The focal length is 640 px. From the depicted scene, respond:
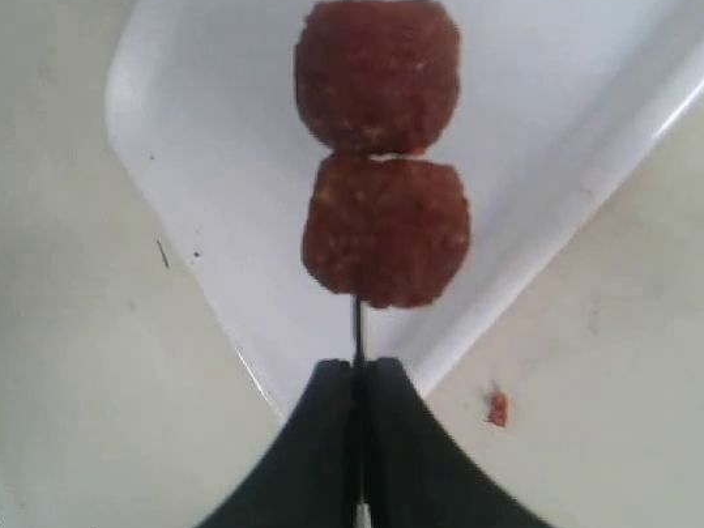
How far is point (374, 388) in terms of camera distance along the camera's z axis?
0.104 m

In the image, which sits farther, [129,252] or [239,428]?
[129,252]

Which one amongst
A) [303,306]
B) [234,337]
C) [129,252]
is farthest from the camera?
[129,252]

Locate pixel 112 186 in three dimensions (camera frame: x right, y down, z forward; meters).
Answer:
(-0.106, -0.035, 0.285)

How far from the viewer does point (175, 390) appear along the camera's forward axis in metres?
0.255

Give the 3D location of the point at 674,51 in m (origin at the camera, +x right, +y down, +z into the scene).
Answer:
(0.068, -0.045, 0.136)

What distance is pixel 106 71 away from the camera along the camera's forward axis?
287 millimetres

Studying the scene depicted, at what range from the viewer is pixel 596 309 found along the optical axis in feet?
0.495

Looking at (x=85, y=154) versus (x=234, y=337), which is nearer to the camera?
(x=234, y=337)

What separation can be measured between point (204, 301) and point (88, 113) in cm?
12.2

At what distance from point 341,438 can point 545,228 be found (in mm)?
85

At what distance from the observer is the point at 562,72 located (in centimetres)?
15.2

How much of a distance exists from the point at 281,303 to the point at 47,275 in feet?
0.558

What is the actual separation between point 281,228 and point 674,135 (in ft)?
0.395

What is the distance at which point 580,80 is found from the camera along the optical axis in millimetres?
149

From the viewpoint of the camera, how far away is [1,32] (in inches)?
14.14

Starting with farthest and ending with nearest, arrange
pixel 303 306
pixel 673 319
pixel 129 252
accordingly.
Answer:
pixel 129 252 > pixel 303 306 > pixel 673 319

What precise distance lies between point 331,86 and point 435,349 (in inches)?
3.80

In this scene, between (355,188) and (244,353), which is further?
(244,353)

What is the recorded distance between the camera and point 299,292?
0.685 feet

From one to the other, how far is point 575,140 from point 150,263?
180 millimetres

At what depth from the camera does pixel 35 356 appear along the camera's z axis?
1.087 ft

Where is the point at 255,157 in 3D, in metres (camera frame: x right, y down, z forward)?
(-0.034, -0.037, 0.221)
